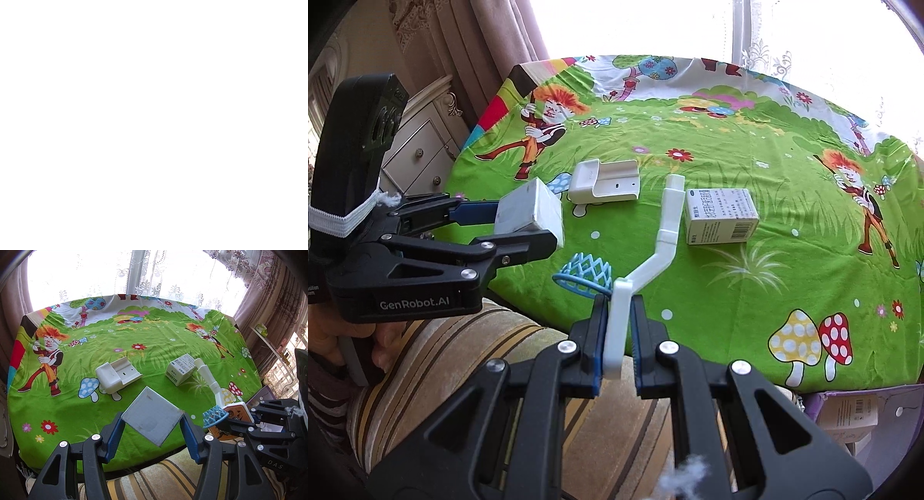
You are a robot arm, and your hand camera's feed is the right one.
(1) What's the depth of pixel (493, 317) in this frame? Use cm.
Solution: 16.5cm
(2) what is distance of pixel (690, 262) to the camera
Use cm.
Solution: 22.2cm
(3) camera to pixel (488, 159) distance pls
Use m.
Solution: 0.336m
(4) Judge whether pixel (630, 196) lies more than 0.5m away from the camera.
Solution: Nope
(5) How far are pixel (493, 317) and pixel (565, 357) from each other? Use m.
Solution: 0.128m
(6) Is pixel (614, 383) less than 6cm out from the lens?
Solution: Nope
